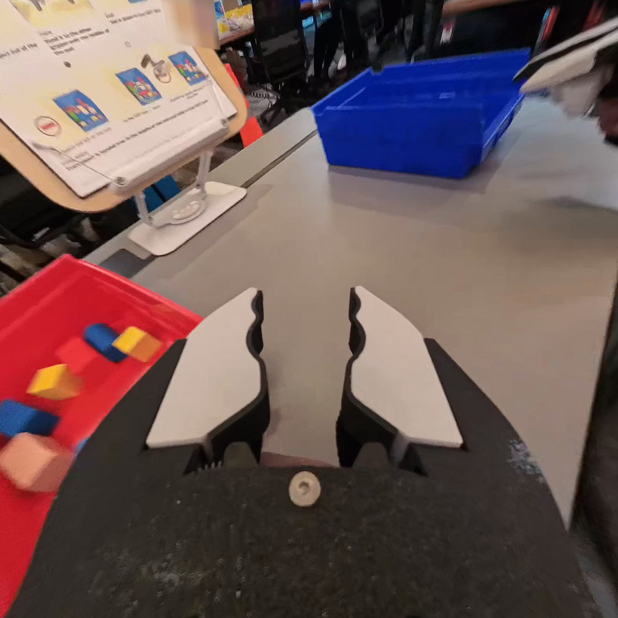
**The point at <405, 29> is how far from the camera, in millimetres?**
3668 millimetres

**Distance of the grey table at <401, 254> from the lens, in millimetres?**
337 millimetres

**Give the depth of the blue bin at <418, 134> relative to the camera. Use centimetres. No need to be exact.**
39 centimetres

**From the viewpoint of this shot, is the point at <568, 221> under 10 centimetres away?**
no

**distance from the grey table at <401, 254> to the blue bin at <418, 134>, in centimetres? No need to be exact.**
20 centimetres

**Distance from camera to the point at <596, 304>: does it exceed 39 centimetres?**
no

